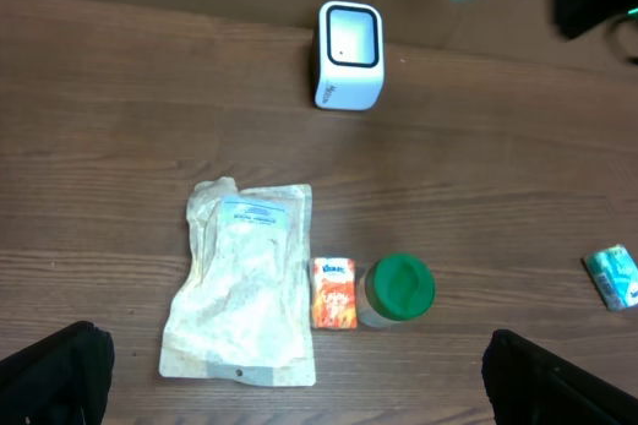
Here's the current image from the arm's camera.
[request] Going to the pale pouch at pixel [236, 337] after the bottle at pixel [394, 288], would the gripper head right or left?
[A] right [B] left
[reply] [B] left
[request] If the gripper must avoid moving toward the pale pouch at pixel [236, 337], should it shift right or left in the camera image?
[A] right [B] left
[reply] [A] right
